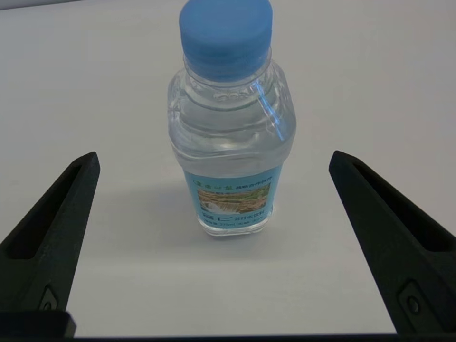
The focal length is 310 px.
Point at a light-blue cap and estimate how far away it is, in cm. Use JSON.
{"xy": [225, 25], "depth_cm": 10.1}
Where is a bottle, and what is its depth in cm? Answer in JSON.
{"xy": [232, 119], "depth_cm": 12.6}
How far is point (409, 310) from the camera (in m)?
0.077
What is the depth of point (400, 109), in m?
0.281
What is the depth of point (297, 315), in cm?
21.3
